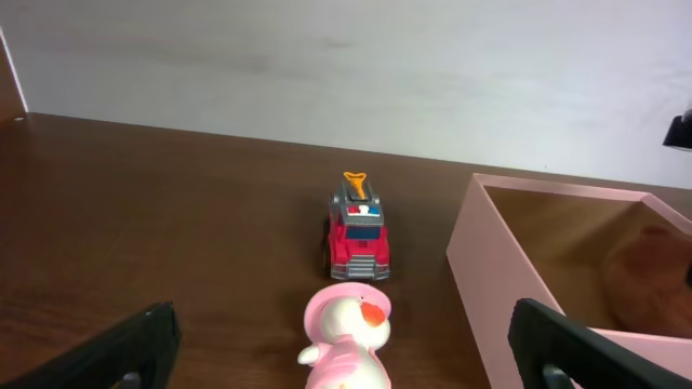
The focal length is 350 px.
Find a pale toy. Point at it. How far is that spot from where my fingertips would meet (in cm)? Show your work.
Where the fingertips would meet: at (343, 319), depth: about 9.5 cm
Pale toy: at (349, 307), depth: about 25.2 cm
Forward = object depth - fingertip depth = 25.2 - 9.5 = 15.7 cm
Right of the fingertips: about 0.3 cm
Down from the fingertips: about 4.7 cm
Straight-line distance = sqrt(forward^2 + right^2 + down^2) = sqrt(15.7^2 + 0.3^2 + 4.7^2) = 16.4 cm
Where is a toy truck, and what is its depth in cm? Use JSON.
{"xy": [357, 244], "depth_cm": 31.9}
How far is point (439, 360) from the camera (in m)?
0.28
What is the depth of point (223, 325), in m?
0.28
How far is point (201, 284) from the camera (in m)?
0.32
